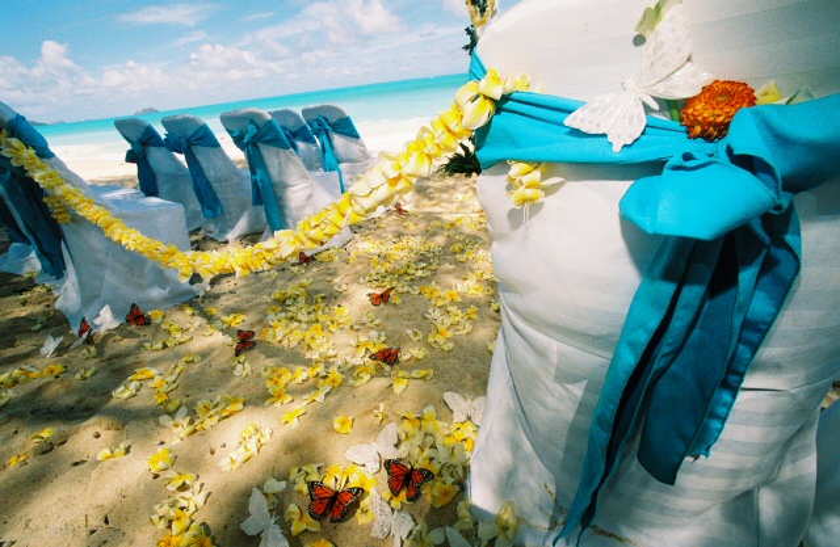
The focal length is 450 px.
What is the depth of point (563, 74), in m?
0.824
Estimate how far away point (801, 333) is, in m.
0.809
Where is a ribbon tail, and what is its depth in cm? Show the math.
Position in the image: (202, 186)
Edge pixels: (188, 148), (215, 217)
Span in the image = √((215 − 188)² + (217 − 148)²) = 74 px
Real span ≈ 44.6 cm
Distance = focal length × real span / span in the image = 450 × 44.6 / 74 = 271.2 cm
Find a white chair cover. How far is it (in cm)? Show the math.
Position in the image: (288, 177)
Edge pixels: (236, 110), (339, 245)
Span in the image = √((339 − 236)² + (245 − 110)²) = 170 px
Real span ≈ 95.4 cm
Distance = focal length × real span / span in the image = 450 × 95.4 / 170 = 252.5 cm
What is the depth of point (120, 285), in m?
1.913
